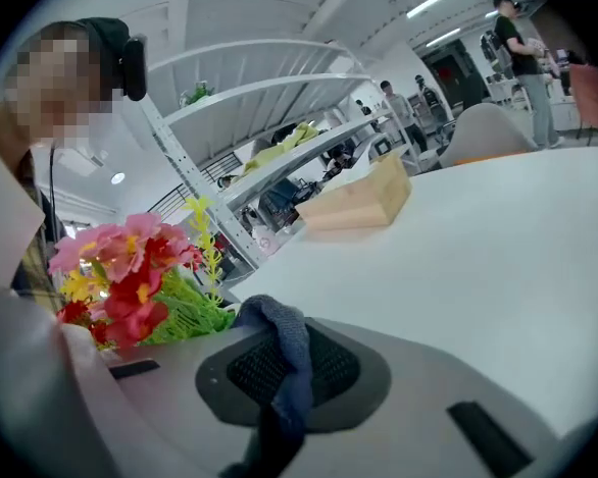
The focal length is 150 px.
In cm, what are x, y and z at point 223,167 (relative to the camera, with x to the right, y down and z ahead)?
(-346.2, -334.3, 641.2)

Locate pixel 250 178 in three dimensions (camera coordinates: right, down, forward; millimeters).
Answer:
(-196, -245, 590)

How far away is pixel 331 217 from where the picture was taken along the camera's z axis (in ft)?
1.007

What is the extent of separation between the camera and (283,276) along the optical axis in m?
0.308

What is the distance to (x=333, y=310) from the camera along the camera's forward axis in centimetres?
15.9

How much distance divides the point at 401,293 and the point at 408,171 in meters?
2.135

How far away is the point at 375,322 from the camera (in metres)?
0.118

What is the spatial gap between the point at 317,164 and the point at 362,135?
2.179 meters

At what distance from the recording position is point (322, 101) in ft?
4.162

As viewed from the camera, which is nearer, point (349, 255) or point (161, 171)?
point (349, 255)

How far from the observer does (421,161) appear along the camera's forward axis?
1.323 m

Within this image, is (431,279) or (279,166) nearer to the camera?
(431,279)

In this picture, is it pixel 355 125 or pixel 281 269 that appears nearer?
pixel 281 269

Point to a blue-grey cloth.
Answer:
(289,338)

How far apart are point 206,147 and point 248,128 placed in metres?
0.368

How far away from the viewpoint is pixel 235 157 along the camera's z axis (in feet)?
21.918

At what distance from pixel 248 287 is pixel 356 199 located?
323 mm

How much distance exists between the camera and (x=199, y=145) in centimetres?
76.1
